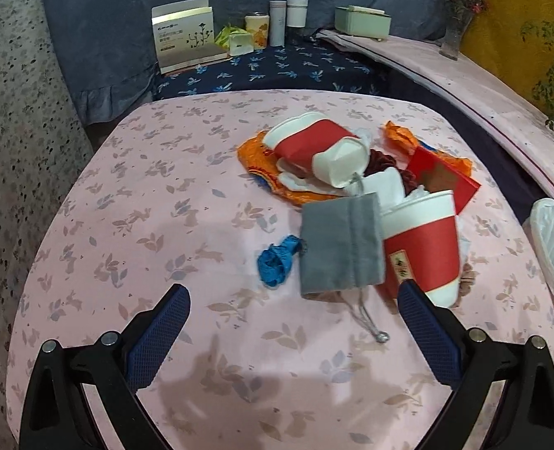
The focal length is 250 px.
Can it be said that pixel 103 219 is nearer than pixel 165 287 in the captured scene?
No

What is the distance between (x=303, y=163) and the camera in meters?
0.228

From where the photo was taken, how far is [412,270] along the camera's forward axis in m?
0.165

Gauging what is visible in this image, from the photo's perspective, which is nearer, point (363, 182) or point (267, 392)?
point (267, 392)

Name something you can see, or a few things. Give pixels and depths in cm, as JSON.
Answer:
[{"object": "orange wrapper", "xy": [258, 160], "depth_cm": 27.9}, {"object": "grey pouch", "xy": [343, 246], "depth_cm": 18.6}, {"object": "red carton", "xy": [444, 180], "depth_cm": 24.5}, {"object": "box", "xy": [186, 35], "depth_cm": 62.8}, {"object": "blue crumpled scrap", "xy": [277, 259], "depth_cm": 20.8}, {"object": "pink table", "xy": [167, 229], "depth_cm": 25.0}]

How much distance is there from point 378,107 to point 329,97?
9.5cm

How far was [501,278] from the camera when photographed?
0.655 feet

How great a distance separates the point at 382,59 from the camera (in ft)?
1.952

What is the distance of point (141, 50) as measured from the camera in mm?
601

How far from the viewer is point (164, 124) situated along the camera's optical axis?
38.9 cm

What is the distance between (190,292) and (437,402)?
23.3 cm

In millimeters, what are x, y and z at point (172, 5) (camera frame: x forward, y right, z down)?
(545, -362, -709)

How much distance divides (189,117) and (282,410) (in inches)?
17.11

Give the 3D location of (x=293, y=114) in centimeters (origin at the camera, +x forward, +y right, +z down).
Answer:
(38.1, 2.6, -17.7)

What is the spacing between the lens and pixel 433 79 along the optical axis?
475 millimetres

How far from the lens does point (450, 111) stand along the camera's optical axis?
1.848 feet

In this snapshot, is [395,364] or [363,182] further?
[363,182]

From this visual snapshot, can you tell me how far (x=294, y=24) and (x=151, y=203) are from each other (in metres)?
0.889
